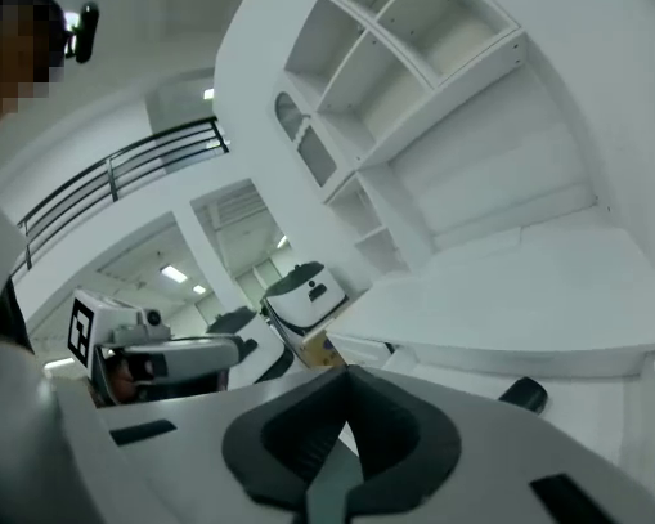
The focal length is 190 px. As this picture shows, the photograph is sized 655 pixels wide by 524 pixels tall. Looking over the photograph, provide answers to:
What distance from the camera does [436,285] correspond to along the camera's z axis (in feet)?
1.94

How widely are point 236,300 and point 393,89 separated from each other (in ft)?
6.79

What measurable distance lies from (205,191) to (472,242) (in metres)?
2.54

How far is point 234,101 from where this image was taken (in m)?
1.74

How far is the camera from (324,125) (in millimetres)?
725

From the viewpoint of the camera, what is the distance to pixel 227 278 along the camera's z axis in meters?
1.91

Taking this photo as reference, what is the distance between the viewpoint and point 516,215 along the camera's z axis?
514mm

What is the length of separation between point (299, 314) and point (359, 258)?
0.68 metres

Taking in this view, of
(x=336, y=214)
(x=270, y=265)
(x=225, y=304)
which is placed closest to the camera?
(x=336, y=214)

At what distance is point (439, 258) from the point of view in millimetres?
774

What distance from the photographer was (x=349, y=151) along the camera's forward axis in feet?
2.46

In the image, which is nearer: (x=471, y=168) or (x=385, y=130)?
(x=471, y=168)

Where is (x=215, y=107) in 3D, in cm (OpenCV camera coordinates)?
(-168.4, -225.4, 225.2)

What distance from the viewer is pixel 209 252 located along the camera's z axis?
1.89 metres

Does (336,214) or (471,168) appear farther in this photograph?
(336,214)

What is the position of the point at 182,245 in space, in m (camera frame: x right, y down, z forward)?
(-2.451, -0.291, 2.910)

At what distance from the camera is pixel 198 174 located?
2.03 meters

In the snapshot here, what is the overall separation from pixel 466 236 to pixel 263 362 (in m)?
1.28

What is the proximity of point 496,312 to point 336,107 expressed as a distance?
0.97 meters

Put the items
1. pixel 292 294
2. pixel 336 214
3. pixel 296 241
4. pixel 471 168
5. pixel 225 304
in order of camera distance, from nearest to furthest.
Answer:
pixel 471 168 < pixel 336 214 < pixel 292 294 < pixel 225 304 < pixel 296 241

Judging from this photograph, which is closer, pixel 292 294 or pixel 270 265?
pixel 292 294

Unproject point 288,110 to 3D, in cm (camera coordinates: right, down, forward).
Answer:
(-20.4, -75.0, 82.4)

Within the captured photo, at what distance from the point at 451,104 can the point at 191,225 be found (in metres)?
2.34
